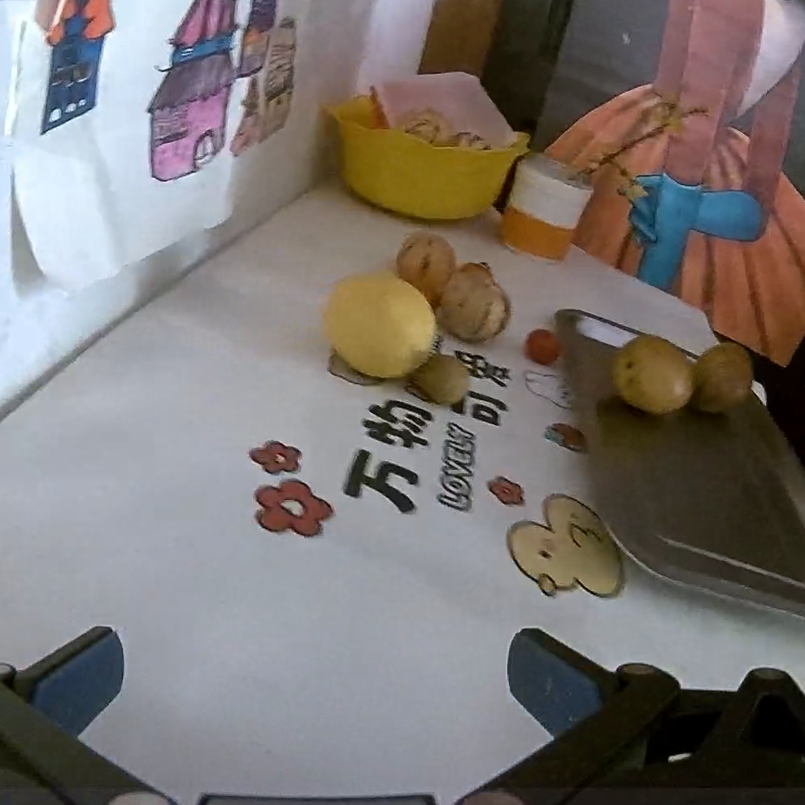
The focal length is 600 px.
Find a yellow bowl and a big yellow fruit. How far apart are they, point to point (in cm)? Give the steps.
Yellow bowl: pixel (393, 170), depth ≈ 51.2 cm
Big yellow fruit: pixel (380, 324), depth ≈ 29.1 cm
Gap in the image plane ≈ 22.3 cm
Depth gap = 51.2 - 29.1 = 22.1 cm
Straight-line distance = √(gap in the image plane² + depth gap²) = √(22.3² + 22.1²) = 31.4 cm
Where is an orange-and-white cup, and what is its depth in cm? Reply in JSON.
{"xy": [547, 199], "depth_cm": 51.7}
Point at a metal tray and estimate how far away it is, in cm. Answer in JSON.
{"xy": [710, 500], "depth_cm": 30.7}
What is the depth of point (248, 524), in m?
0.23
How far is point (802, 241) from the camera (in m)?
0.69
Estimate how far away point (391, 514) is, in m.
0.25
